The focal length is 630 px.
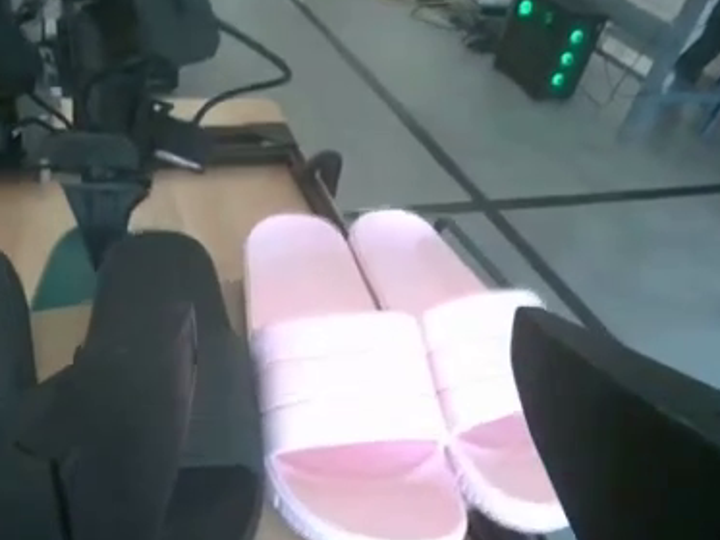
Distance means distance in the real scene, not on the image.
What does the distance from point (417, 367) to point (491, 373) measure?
0.043 meters

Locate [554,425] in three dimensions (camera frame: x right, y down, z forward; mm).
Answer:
(28, 23, 98)

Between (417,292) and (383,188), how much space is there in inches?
85.98

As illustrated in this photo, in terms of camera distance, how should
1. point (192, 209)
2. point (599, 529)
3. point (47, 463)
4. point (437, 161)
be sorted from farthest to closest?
1. point (437, 161)
2. point (192, 209)
3. point (599, 529)
4. point (47, 463)

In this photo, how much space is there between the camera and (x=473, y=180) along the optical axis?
9.227 feet

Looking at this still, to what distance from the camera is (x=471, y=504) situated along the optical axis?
335mm

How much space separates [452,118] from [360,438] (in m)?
3.135

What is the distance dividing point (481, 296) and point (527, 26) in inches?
148.17

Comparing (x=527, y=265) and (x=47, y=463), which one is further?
(x=527, y=265)

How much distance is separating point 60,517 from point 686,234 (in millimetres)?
3109

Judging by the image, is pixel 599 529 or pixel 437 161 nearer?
pixel 599 529

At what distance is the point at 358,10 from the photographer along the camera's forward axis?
174.14 inches

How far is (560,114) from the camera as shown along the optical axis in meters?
3.606

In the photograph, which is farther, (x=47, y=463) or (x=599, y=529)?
(x=599, y=529)

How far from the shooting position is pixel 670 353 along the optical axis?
85.28 inches

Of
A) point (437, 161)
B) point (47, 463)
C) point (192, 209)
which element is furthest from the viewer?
point (437, 161)

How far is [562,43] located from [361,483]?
3.692m

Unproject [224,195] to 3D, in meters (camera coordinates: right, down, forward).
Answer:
(-0.169, -0.093, 0.768)

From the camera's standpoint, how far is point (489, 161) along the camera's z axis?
2992 mm

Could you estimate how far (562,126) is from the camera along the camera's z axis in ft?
11.373

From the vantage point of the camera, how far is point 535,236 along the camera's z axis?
8.404ft

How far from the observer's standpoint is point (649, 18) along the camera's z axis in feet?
11.080

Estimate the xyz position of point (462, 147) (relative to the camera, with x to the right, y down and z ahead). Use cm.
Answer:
(47.7, -58.6, 304.7)
